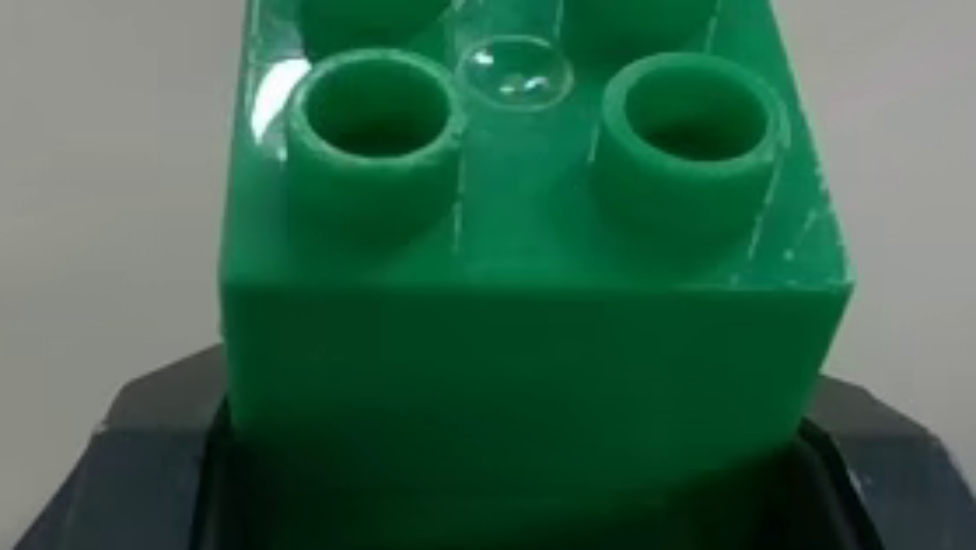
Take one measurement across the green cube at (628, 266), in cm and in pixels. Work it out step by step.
Actual size: about 3.2 cm
Endpoints: (222, 261), (848, 269)
Size in pixels = sqrt((848 - 222)^2 + (269 - 261)^2) = 626 px
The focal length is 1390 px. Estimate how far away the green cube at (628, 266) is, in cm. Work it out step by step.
Depth = focal length * actual size / size in pixels = 1390 * 3.2 / 626 = 7.1 cm
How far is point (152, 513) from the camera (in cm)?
7.2
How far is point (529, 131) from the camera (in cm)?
7.9
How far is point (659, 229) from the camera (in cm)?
7.2
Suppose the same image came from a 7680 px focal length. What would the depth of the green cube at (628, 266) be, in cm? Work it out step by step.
Depth = focal length * actual size / size in pixels = 7680 * 3.2 / 626 = 39.3 cm
